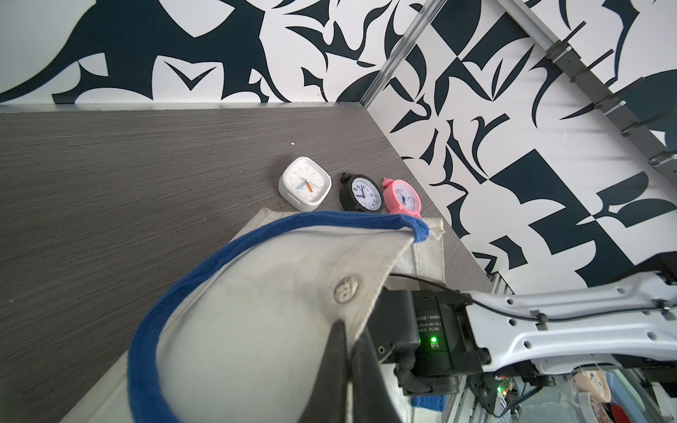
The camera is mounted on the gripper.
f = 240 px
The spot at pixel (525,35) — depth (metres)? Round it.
0.58 m.
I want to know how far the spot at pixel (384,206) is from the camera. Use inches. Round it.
25 in.
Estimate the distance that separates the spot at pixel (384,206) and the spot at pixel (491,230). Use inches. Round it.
15 in.
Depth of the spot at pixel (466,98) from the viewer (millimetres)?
698 mm.
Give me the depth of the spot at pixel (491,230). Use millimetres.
752 mm.
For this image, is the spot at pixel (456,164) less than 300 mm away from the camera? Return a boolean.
False
